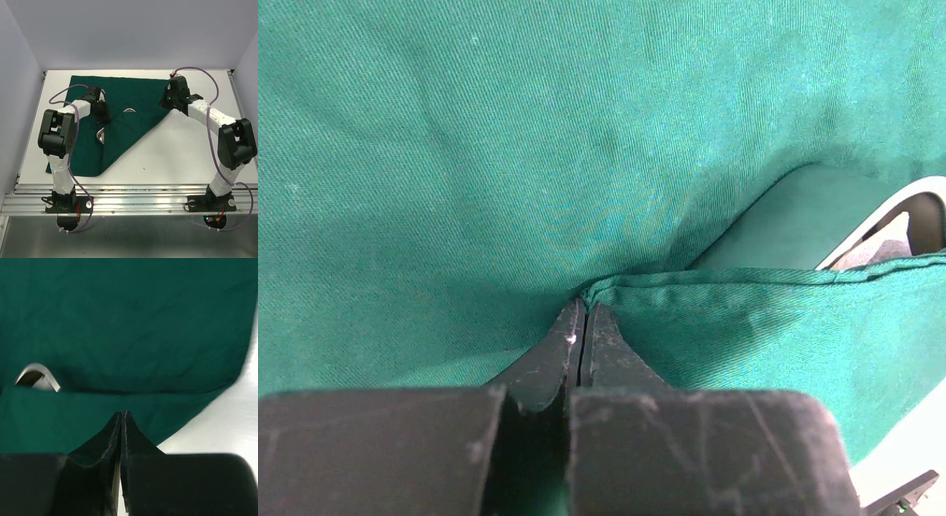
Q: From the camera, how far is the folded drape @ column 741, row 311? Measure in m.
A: about 0.125 metres
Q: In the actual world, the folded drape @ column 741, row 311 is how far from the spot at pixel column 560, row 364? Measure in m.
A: about 0.062 metres
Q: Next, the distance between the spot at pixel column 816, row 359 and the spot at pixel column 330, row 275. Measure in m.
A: about 0.142 metres
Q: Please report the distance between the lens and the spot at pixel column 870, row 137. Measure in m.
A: about 0.171 metres
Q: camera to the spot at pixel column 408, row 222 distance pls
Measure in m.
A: about 0.108 metres
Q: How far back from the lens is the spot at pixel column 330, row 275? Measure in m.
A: about 0.107 metres
